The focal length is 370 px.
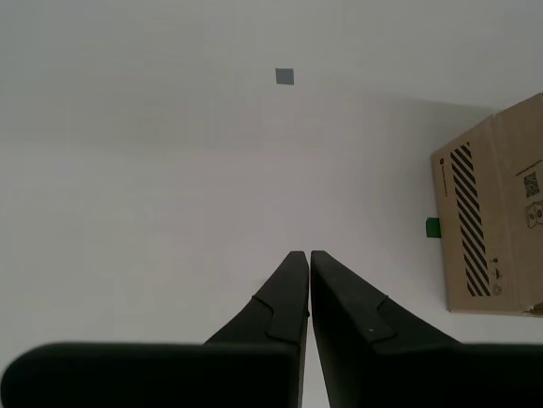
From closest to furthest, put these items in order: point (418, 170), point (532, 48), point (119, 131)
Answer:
point (119, 131) < point (418, 170) < point (532, 48)

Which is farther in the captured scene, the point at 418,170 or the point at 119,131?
the point at 418,170

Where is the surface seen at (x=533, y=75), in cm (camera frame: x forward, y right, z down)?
(52.4, 37.4, -18.3)

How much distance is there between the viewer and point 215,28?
0.455 m

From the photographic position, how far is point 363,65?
18.86 inches

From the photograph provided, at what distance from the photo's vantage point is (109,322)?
361mm

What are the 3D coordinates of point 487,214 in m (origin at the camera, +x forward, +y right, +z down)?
(0.368, 0.216, 0.010)

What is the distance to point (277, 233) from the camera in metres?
0.410

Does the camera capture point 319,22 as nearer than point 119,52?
No

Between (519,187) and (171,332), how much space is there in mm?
356

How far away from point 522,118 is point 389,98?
6.88 inches

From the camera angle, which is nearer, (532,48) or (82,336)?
(82,336)

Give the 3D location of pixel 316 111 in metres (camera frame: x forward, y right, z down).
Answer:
(0.452, 0.055, -0.114)

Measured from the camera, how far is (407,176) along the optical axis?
453 mm

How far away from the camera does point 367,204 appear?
1.428 feet

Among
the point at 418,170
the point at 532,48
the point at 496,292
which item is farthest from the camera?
the point at 532,48

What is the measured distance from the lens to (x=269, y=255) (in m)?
0.403

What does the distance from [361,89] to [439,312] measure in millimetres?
285

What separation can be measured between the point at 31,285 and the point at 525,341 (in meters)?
0.544

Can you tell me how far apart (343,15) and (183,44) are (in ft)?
0.707

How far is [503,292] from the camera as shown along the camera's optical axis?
0.345 metres

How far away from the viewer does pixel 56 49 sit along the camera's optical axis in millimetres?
414

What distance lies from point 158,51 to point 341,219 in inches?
11.48
